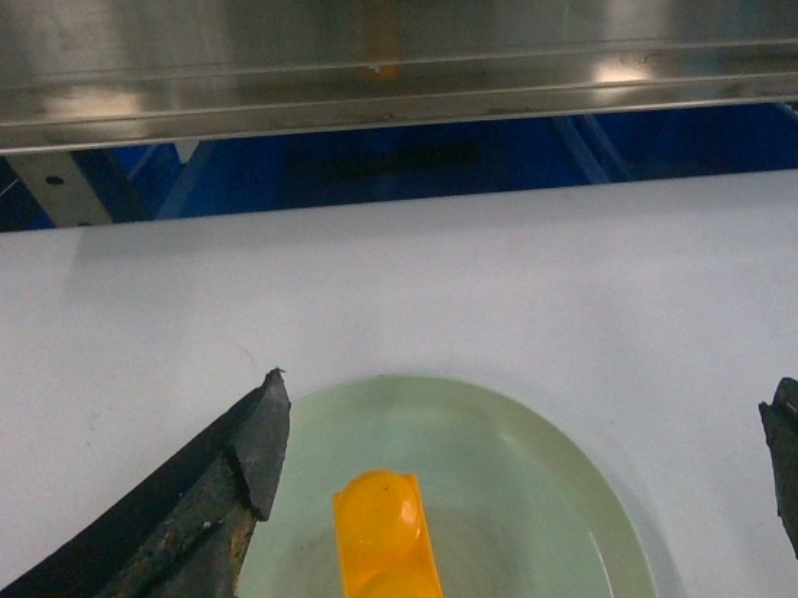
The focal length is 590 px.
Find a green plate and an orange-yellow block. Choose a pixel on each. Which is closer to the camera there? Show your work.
Green plate: pixel (532, 532), depth ≈ 23.1 cm
Orange-yellow block: pixel (383, 536), depth ≈ 17.5 cm
Compare the depths: 17.5 < 23.1
Closer to the camera: orange-yellow block
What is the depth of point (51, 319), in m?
0.309
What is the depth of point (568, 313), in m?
0.316
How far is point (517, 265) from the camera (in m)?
0.340
